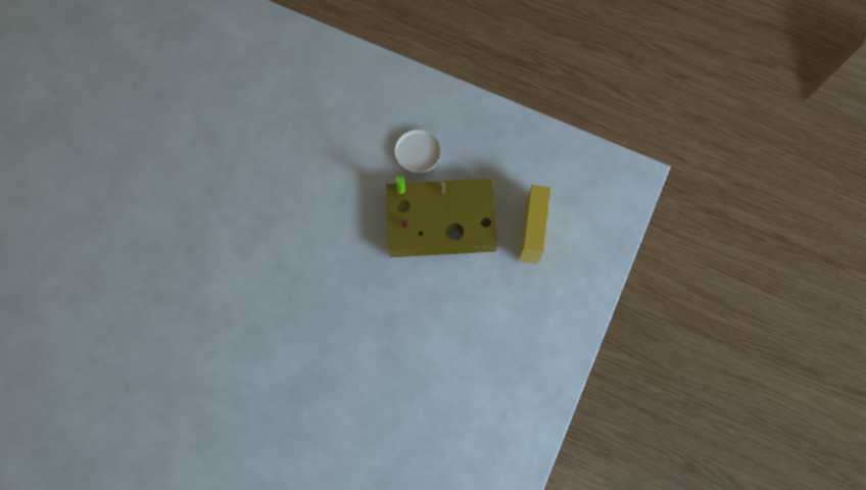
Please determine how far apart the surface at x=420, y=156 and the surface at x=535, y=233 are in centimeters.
23cm.
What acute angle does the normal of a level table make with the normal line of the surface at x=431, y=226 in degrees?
0 degrees.
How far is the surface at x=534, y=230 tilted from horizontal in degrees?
0 degrees.
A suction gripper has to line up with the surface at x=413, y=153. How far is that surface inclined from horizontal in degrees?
0 degrees.
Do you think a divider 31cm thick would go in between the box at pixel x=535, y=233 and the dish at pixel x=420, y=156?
No.
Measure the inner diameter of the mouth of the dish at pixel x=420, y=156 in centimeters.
7cm.
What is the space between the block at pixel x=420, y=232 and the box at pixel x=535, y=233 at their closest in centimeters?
3cm.
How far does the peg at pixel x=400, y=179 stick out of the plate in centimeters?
4cm.
